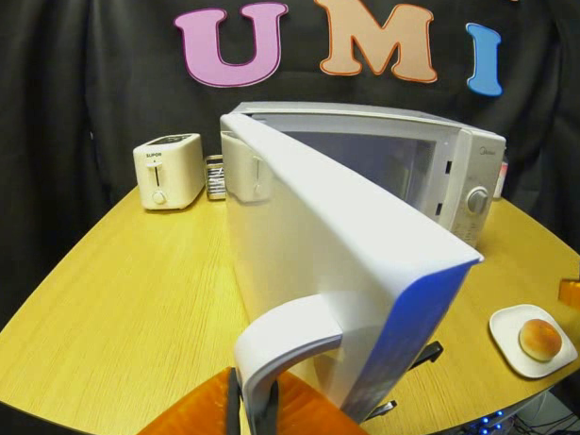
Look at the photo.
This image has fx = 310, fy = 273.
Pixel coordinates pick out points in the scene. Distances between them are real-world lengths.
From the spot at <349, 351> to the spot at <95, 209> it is 92.3 cm.
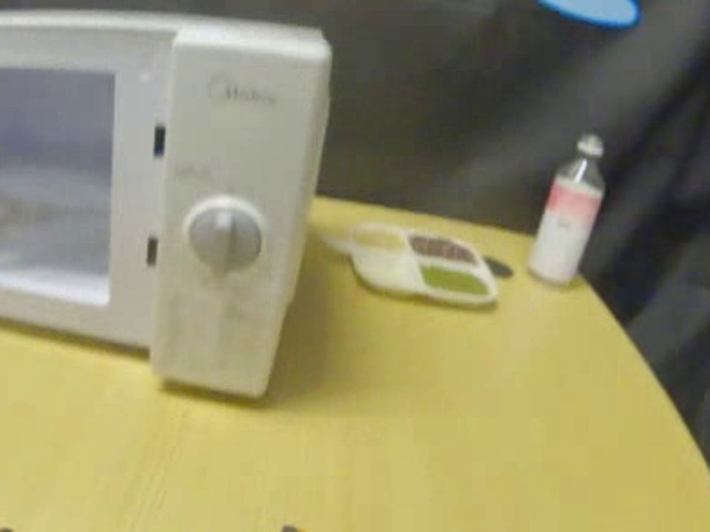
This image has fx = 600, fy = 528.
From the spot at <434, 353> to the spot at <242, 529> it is 26.6 cm.
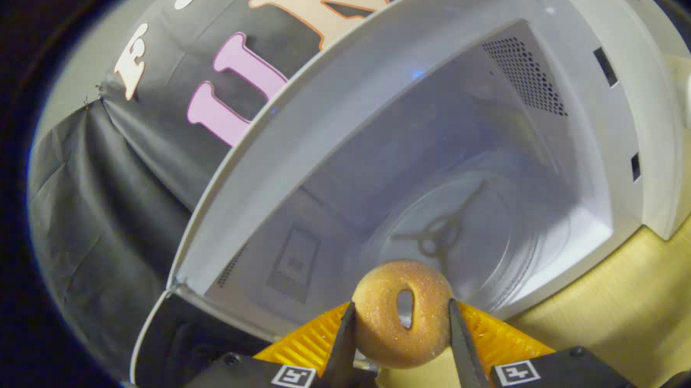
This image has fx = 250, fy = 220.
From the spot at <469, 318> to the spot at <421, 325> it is 2.4 cm.
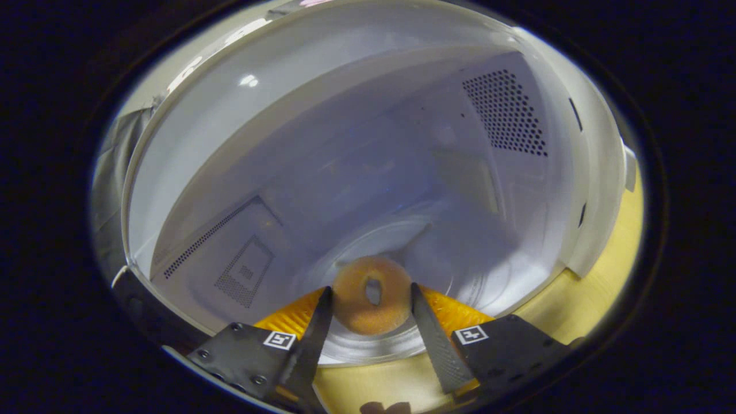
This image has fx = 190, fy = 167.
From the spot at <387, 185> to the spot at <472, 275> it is 19.6 cm.
